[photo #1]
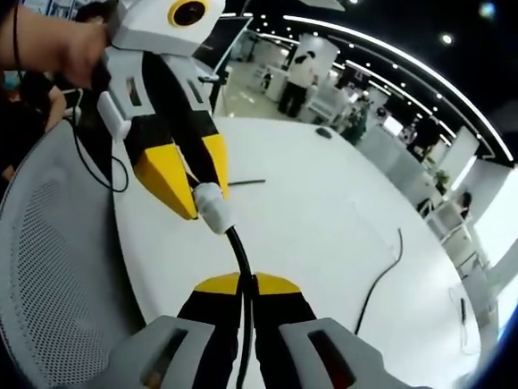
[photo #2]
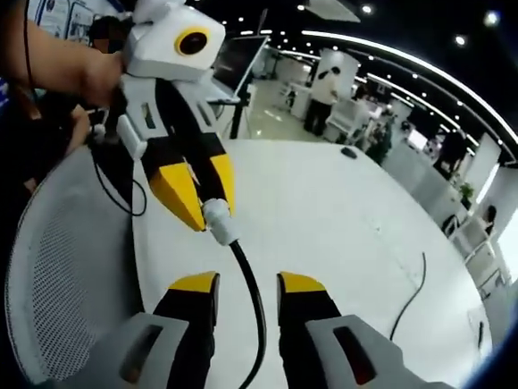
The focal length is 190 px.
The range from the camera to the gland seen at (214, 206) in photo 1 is 11 centimetres.
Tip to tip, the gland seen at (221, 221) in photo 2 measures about 3 centimetres.
